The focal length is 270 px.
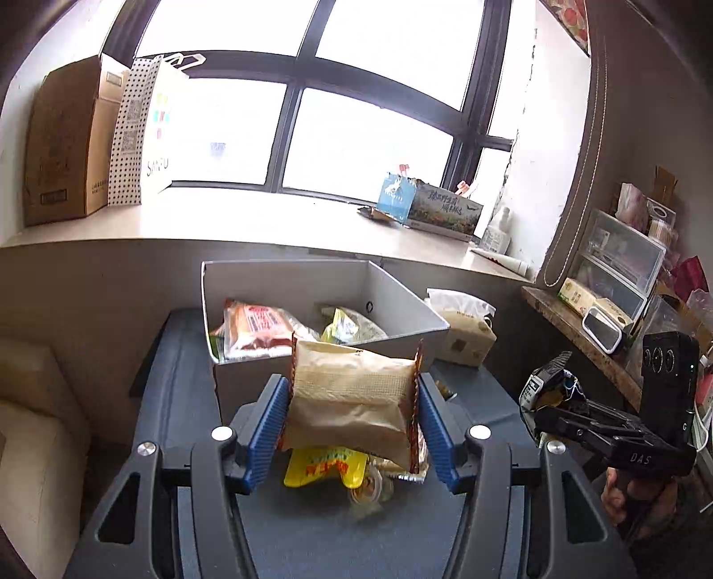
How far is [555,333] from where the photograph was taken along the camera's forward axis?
3.010ft

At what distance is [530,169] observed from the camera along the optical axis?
0.69 m

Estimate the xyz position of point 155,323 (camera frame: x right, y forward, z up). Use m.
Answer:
(-0.369, 0.420, -0.028)

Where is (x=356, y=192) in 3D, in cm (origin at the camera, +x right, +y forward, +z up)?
(1.7, 100.8, 45.5)

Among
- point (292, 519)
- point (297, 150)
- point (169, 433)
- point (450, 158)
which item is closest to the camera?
point (292, 519)

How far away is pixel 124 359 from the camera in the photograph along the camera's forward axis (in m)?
0.43

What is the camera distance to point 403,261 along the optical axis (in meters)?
0.53

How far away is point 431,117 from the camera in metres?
0.87

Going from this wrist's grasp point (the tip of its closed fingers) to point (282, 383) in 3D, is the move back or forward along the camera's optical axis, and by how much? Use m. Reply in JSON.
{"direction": "back", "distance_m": 0.020}

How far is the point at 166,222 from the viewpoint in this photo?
0.42 m

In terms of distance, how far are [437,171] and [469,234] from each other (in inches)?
13.78

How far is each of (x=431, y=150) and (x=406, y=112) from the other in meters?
0.21

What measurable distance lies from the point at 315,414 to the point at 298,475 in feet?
0.57

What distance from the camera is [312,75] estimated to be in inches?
26.67

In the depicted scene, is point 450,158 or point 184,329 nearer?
point 184,329

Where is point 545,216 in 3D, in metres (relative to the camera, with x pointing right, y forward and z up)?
(0.603, 0.662, 0.289)

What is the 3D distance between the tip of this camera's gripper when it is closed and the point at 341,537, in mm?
196

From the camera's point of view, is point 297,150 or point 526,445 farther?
point 297,150

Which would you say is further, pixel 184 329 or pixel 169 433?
pixel 184 329

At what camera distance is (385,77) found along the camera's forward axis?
733 mm

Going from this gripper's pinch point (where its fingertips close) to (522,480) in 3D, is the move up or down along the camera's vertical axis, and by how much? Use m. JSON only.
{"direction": "down", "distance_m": 0.021}

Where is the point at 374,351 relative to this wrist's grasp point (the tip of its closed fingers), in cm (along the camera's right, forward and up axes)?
(2.4, 15.6, -1.0)

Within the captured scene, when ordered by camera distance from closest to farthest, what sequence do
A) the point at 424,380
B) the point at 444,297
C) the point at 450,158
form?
the point at 424,380, the point at 444,297, the point at 450,158

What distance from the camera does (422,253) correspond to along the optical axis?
23.89 inches

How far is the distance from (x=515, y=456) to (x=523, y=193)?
37.52 inches

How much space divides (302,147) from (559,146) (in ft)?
2.90

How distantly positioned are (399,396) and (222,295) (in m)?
0.34
